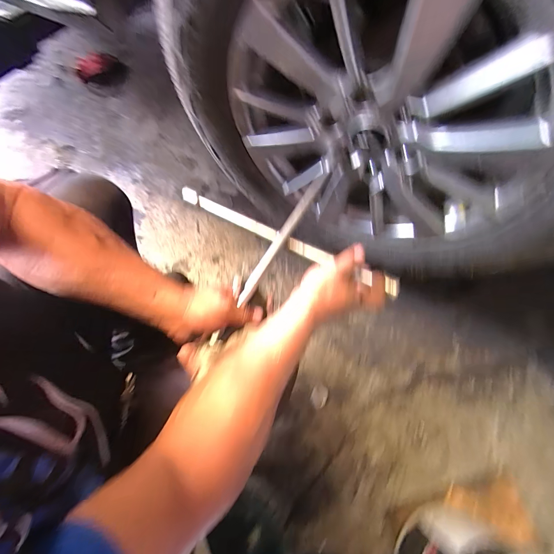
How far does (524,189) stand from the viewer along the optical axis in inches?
15.32

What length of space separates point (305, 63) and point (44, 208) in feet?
1.227

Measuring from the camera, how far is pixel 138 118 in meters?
0.997

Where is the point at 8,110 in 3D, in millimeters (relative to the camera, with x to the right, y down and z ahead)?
(-971, -604, 1004)

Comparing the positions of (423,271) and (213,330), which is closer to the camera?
(213,330)

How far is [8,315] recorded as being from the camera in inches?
20.05

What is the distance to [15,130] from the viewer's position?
3.180 feet

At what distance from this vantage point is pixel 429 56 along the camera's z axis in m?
0.329

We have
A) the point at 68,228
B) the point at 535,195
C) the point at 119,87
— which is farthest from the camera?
the point at 119,87

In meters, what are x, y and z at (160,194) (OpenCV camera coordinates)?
(-0.384, -0.273, 0.915)

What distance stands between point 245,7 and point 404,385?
2.734ft

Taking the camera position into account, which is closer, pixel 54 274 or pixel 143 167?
pixel 54 274

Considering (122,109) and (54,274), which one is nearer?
(54,274)

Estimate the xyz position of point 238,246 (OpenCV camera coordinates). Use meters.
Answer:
(-0.121, -0.095, 0.874)

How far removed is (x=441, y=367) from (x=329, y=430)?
13.97 inches

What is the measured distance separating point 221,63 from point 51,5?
303 mm

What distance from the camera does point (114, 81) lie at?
3.551ft

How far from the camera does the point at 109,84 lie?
1.061m

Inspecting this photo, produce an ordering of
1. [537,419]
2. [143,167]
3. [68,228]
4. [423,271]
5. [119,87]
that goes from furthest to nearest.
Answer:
1. [119,87]
2. [143,167]
3. [537,419]
4. [423,271]
5. [68,228]

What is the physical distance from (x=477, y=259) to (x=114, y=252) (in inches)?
23.79

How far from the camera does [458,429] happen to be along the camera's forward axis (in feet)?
2.308

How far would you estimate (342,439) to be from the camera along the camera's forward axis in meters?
0.693

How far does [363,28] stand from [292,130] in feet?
0.786
